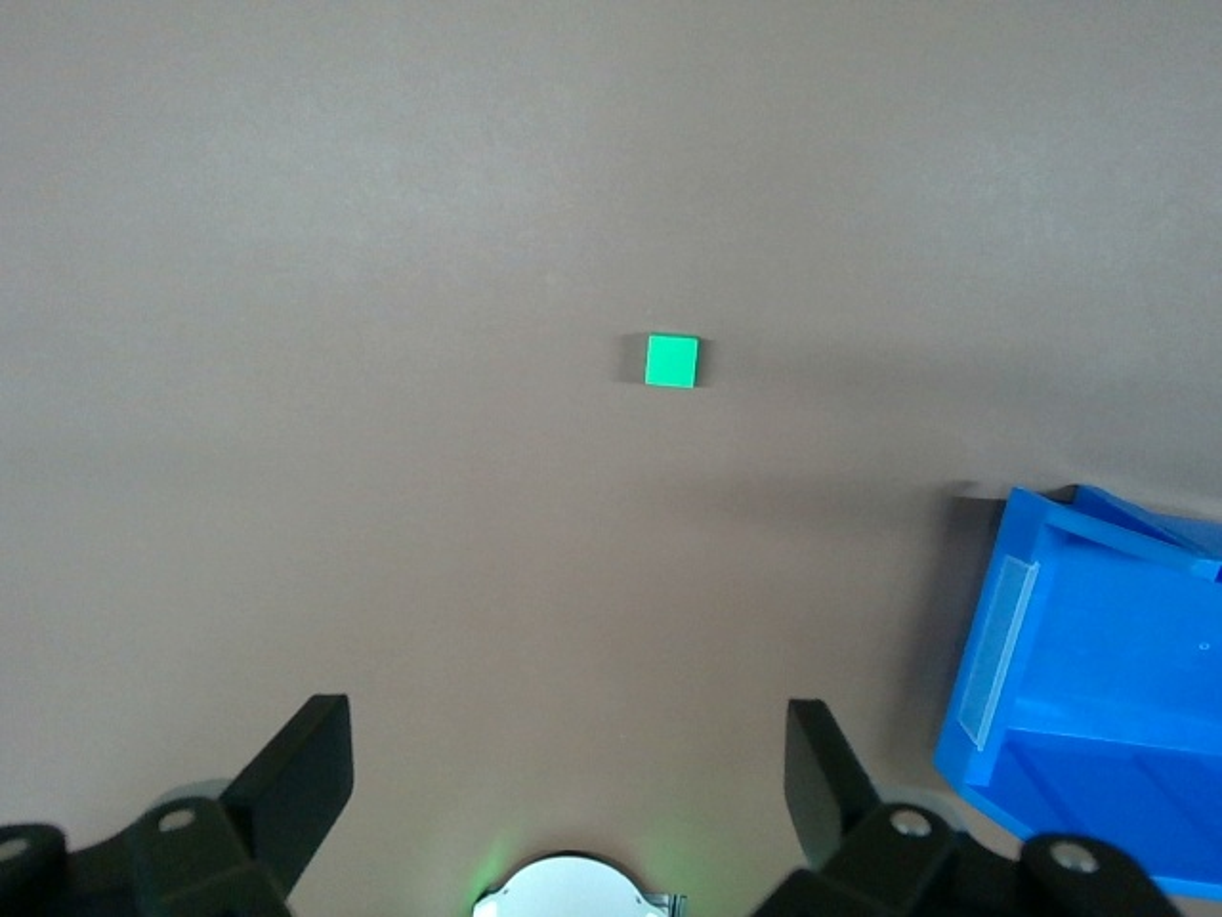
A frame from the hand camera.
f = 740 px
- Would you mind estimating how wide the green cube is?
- ~3.6 cm
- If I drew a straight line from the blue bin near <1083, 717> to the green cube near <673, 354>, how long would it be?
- ~47.0 cm
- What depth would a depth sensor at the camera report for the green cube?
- ~53.9 cm
